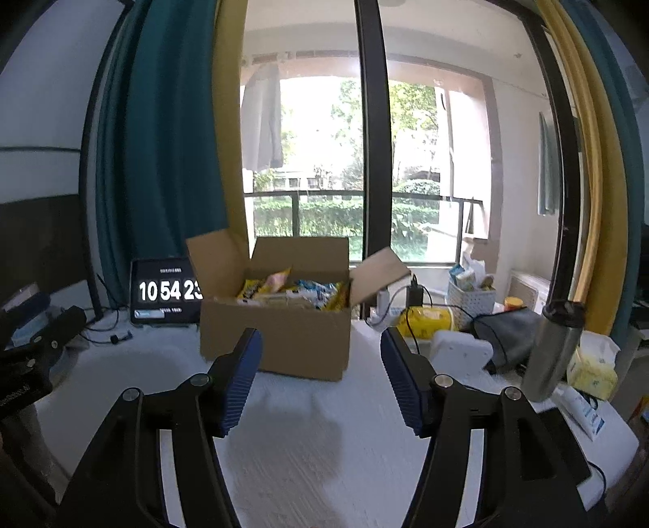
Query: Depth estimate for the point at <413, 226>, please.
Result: Looks like 212.7 cm.
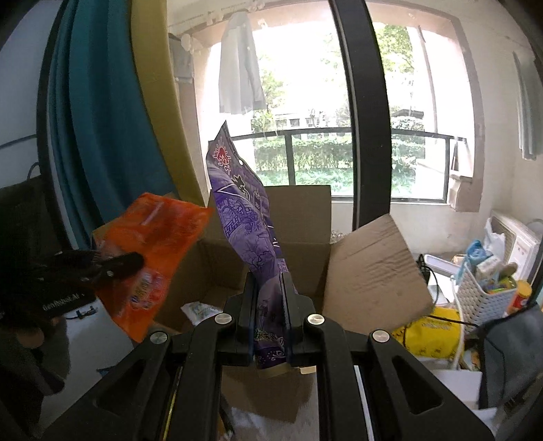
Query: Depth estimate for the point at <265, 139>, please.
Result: Looks like 180.4 cm.
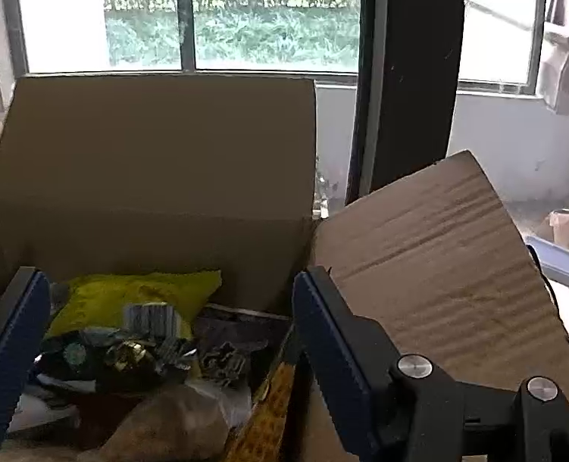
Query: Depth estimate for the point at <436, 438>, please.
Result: Looks like 6.9 cm.
